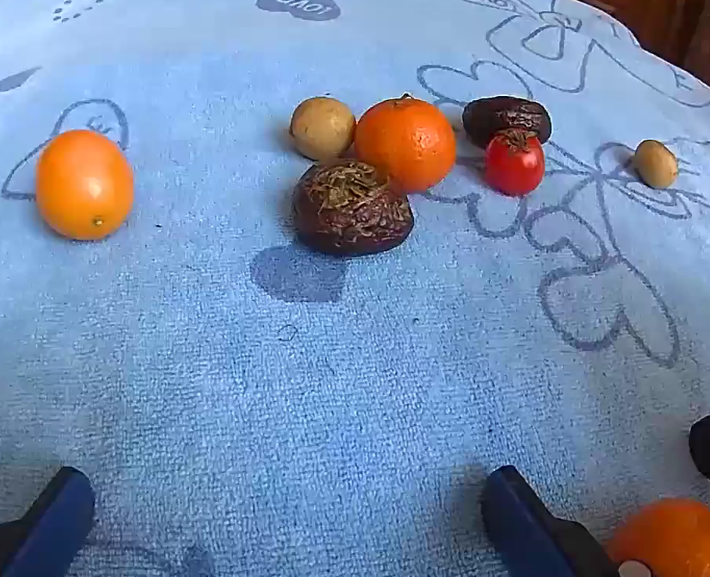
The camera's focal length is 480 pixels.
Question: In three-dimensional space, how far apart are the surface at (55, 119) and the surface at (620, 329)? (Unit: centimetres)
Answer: approximately 26.8 cm

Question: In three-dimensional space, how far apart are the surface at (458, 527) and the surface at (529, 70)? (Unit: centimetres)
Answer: approximately 29.0 cm

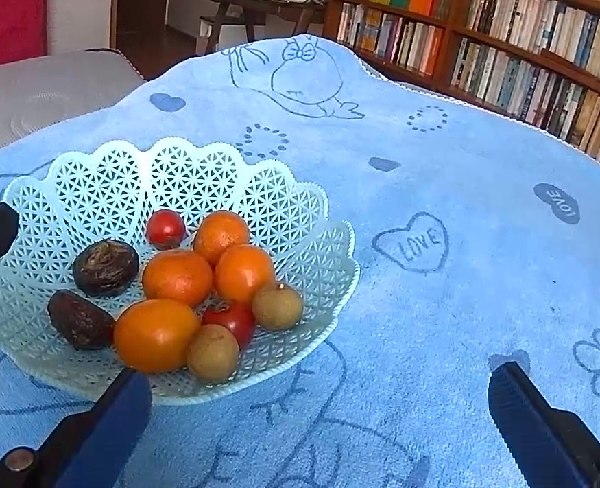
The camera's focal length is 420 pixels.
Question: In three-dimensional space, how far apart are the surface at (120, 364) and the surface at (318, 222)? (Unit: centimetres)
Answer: approximately 14.5 cm

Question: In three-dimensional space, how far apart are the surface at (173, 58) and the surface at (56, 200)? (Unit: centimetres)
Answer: approximately 388.5 cm

